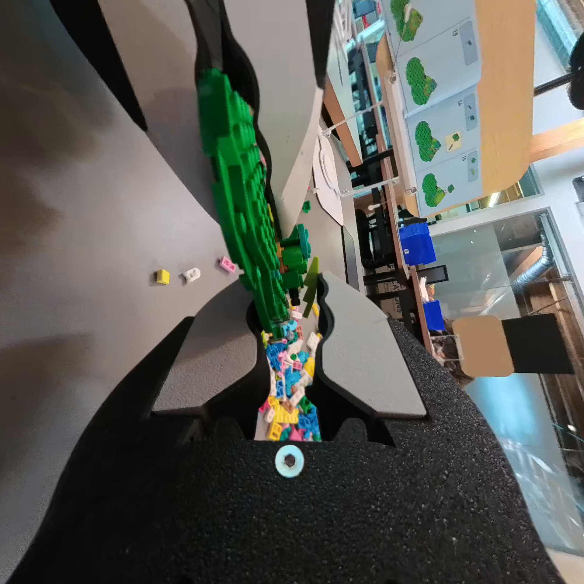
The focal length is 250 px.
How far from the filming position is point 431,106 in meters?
0.441

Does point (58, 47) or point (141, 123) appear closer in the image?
point (141, 123)

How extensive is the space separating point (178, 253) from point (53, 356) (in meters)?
0.090

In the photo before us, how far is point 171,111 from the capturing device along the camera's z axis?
85mm

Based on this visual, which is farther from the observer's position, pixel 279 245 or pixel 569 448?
pixel 569 448

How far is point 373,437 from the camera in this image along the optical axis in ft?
0.214

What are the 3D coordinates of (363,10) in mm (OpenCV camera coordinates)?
(790, -3131, 2725)

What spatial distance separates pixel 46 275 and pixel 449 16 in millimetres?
620

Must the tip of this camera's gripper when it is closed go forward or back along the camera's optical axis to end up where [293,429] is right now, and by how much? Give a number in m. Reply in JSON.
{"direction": "forward", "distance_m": 0.109}

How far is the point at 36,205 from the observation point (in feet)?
0.370

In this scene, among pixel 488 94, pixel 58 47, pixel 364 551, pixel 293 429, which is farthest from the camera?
pixel 488 94

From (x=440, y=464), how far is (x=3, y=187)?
0.182 m

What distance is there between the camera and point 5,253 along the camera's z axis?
0.102 m

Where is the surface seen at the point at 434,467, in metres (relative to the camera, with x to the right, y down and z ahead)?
(0.030, 0.037, 0.052)

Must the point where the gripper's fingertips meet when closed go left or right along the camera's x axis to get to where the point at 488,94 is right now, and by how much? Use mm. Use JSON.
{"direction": "right", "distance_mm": 345}

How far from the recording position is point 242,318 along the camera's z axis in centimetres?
9.1

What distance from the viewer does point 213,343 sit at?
81 millimetres

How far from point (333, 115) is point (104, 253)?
2.259 ft

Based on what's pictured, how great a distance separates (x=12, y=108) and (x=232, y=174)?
0.437 ft

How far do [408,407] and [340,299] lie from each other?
0.160 feet

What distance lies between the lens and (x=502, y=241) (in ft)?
11.264

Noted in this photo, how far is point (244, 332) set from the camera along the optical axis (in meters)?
0.085

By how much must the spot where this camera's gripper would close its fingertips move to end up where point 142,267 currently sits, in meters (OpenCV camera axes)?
(-0.092, -0.005, 0.008)

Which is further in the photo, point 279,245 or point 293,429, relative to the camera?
point 293,429

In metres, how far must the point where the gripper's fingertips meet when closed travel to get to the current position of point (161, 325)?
0.089

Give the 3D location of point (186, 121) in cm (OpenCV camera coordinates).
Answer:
(-3.7, -6.0, 8.6)

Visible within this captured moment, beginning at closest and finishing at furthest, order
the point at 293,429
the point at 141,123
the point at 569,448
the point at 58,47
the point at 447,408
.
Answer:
the point at 447,408
the point at 141,123
the point at 58,47
the point at 293,429
the point at 569,448
